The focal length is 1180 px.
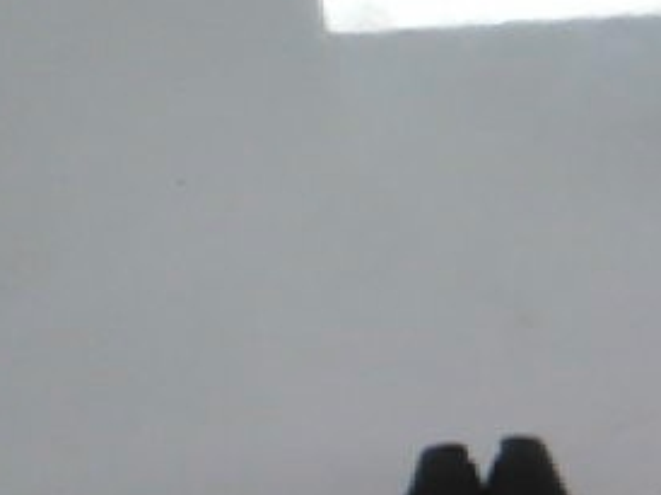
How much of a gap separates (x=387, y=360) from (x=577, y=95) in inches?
3.19

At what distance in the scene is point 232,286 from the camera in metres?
0.293

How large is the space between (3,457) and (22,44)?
0.106m

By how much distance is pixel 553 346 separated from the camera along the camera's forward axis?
0.274 m

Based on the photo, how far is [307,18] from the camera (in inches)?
12.15

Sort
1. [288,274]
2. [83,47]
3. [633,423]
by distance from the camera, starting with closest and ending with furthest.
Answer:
1. [633,423]
2. [288,274]
3. [83,47]

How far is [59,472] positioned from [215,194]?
2.93 inches

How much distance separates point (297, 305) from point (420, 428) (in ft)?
0.139

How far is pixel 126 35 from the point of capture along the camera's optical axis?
1.039 ft

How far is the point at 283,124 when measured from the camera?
0.990 ft

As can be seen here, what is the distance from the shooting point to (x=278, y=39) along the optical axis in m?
0.308

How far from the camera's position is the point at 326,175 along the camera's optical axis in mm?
296

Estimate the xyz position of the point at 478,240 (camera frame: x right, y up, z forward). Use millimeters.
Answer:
(36, 2, 284)

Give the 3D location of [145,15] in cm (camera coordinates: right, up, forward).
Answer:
(-4.8, 6.1, 31.7)

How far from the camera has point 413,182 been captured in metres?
0.291

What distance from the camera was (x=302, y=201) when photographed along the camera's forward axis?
0.968 feet

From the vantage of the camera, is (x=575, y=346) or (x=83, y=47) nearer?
(x=575, y=346)

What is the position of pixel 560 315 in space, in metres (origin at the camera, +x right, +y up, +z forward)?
(0.054, -0.016, 0.275)

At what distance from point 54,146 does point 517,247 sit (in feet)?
0.397

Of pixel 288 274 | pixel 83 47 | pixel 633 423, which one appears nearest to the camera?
pixel 633 423

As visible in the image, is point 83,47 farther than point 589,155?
Yes

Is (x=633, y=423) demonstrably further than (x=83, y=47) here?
No
